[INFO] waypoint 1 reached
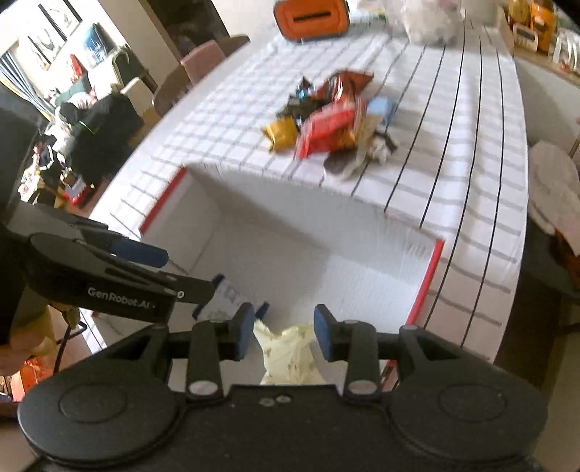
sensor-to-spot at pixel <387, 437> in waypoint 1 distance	40mm
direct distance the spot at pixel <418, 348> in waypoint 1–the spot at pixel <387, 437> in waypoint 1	39mm
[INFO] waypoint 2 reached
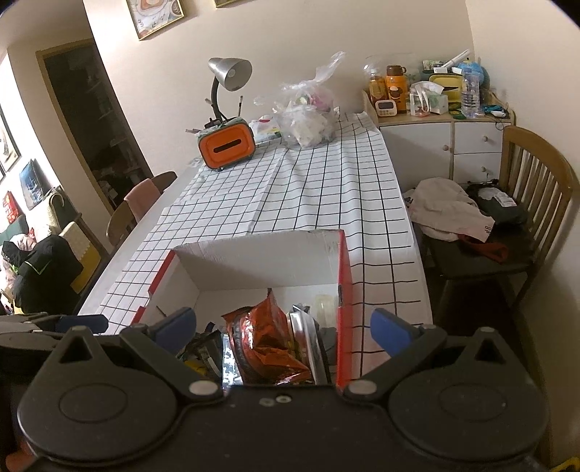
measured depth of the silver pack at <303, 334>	301mm
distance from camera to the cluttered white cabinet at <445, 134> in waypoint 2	801mm
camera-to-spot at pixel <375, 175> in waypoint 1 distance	331mm
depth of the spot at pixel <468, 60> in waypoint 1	387mm
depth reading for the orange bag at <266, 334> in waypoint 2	240mm
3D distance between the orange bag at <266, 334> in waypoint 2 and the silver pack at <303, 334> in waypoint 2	75mm
